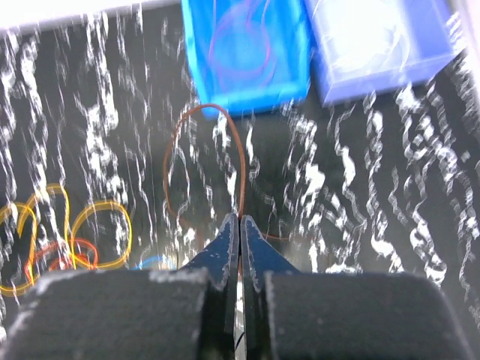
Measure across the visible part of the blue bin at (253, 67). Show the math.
Real span ≈ 15.5 cm
Edges: (187, 57), (309, 57)
Apparent span = 309 - 187 = 122 px
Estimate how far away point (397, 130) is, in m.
0.440
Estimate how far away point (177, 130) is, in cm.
47.5
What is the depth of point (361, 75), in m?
0.384
